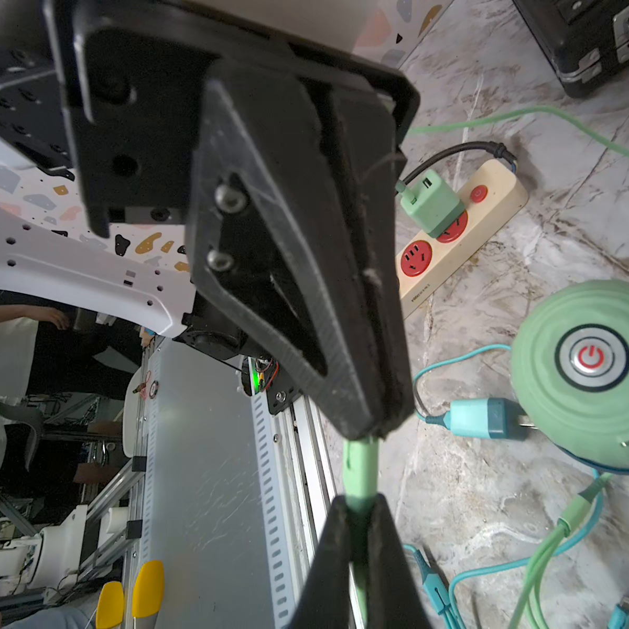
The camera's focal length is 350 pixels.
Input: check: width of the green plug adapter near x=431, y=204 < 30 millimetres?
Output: No
